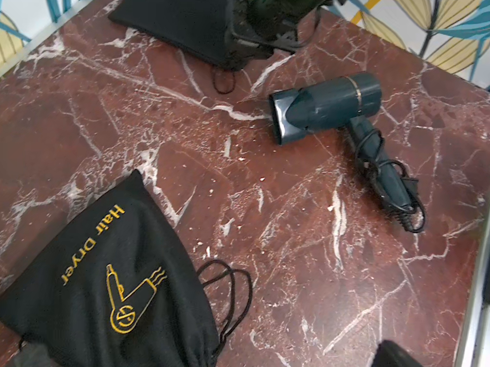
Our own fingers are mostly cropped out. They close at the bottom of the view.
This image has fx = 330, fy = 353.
The left/right gap between the gripper fingers and the black drawstring bag at (127, 299) measures 8.4 centimetres to the left.
Along the gripper's pointing direction, the black drawstring bag at (127, 299) lies ahead of the fingertips by 17.8 centimetres.
